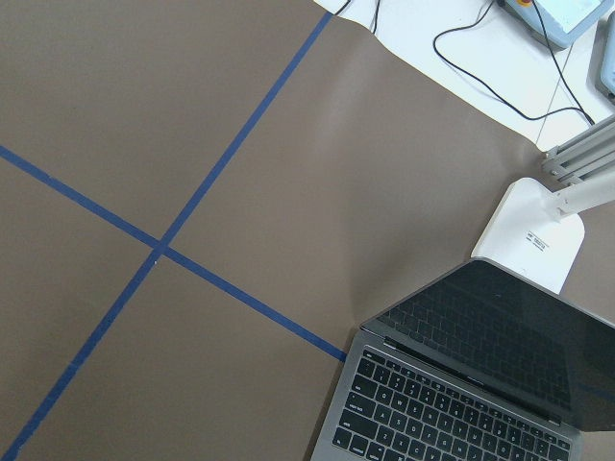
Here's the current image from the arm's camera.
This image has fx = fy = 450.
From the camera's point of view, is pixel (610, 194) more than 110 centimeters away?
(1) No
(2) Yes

(1)

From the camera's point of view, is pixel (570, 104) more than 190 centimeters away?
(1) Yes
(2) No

(2)

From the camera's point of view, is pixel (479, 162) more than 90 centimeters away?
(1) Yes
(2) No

(2)

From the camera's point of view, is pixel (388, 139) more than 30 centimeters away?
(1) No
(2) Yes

(2)

